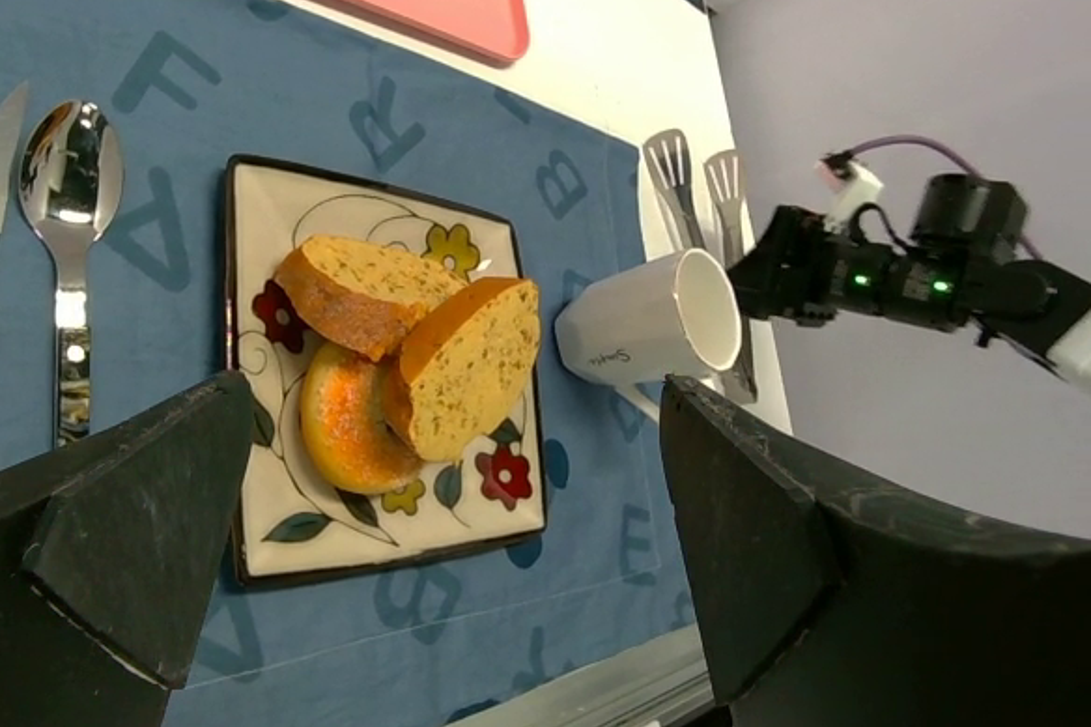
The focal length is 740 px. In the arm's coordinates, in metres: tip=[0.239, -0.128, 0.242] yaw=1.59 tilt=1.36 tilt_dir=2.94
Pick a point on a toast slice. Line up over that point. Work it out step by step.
Toast slice: at (466, 361)
Going straight down, the gripper lands at: (74, 493)
Offset right in the image ≈ 0.137 m
Offset up in the image ≈ 0.069 m
Image right, in the arm's axes = (cos(yaw), sin(yaw)) = (cos(1.59), sin(1.59)) = (-0.019, 1.000)
Image up, in the arm's axes = (-sin(yaw), cos(yaw)) = (-1.000, -0.019)
Move = offset right * image right + offset up * image up = 0.137 * (-0.019, 1.000) + 0.069 * (-1.000, -0.019) = (-0.072, 0.136) m
Target = tip + move = (0.239, -0.128) + (-0.072, 0.136) = (0.167, 0.008) m
Length of the move = sqrt((-0.072)^2 + 0.136^2) = 0.154 m
Already lined up (within 0.02 m)? 0.154 >= 0.02, so no
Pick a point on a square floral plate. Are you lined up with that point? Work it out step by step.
Square floral plate: at (303, 529)
Going straight down, the gripper lands at: (74, 493)
Offset right in the image ≈ 0.103 m
Offset up in the image ≈ -0.008 m
Image right, in the arm's axes = (cos(yaw), sin(yaw)) = (cos(1.59), sin(1.59)) = (-0.019, 1.000)
Image up, in the arm's axes = (-sin(yaw), cos(yaw)) = (-1.000, -0.019)
Move = offset right * image right + offset up * image up = 0.103 * (-0.019, 1.000) + (-0.008) * (-1.000, -0.019) = (0.006, 0.103) m
Target = tip + move = (0.239, -0.128) + (0.006, 0.103) = (0.245, -0.025) m
Length of the move = sqrt(0.006^2 + 0.103^2) = 0.103 m
Lined up (within 0.02 m)? 0.103 >= 0.02, so no
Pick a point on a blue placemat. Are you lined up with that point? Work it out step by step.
Blue placemat: at (204, 68)
Going straight down, the gripper lands at: (74, 493)
Offset right in the image ≈ 0.019 m
Offset up in the image ≈ 0.224 m
Image right, in the arm's axes = (cos(yaw), sin(yaw)) = (cos(1.59), sin(1.59)) = (-0.019, 1.000)
Image up, in the arm's axes = (-sin(yaw), cos(yaw)) = (-1.000, -0.019)
Move = offset right * image right + offset up * image up = 0.019 * (-0.019, 1.000) + 0.224 * (-1.000, -0.019) = (-0.224, 0.015) m
Target = tip + move = (0.239, -0.128) + (-0.224, 0.015) = (0.015, -0.113) m
Length of the move = sqrt((-0.224)^2 + 0.015^2) = 0.225 m
Lined up (within 0.02 m)? 0.225 >= 0.02, so no
